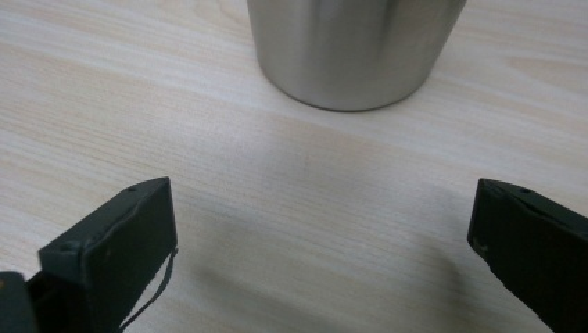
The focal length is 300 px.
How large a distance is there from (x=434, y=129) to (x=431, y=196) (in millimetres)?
30

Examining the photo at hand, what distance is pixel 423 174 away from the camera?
0.115 meters

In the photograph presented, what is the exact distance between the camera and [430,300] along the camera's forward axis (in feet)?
0.312

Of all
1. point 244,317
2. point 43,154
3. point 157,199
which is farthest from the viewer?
point 43,154

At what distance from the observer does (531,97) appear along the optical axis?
0.130 m

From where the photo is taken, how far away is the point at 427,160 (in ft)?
0.386

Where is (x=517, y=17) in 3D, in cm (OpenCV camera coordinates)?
(11.6, -7.7, 15.4)

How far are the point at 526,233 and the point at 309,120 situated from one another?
84 millimetres

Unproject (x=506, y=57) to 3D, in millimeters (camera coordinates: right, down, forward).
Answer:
(101, -51, 141)

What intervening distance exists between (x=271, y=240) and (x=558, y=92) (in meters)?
0.139

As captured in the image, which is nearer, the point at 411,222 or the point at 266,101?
the point at 411,222

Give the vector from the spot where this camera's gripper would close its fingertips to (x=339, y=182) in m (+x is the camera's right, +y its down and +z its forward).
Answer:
(0.008, 0.000, 0.002)

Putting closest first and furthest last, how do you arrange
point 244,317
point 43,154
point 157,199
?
1. point 157,199
2. point 244,317
3. point 43,154

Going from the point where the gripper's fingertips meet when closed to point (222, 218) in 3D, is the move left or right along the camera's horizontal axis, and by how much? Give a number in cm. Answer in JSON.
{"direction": "left", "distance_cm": 3.5}

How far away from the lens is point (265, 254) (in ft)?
0.339

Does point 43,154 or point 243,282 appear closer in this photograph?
point 243,282

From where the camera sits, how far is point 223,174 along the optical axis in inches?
4.64

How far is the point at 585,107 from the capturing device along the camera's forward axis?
0.127 meters

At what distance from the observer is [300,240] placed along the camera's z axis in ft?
0.345

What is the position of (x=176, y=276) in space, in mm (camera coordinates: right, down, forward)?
(-39, 37, 101)

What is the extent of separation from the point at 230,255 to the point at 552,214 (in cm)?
8.9

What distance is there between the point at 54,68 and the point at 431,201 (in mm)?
183

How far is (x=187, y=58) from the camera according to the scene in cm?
14.8

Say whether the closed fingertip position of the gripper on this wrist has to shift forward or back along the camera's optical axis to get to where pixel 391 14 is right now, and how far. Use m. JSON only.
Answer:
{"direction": "back", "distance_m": 0.023}

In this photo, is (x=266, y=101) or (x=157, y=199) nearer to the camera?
(x=157, y=199)

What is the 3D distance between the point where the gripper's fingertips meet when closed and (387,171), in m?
0.028
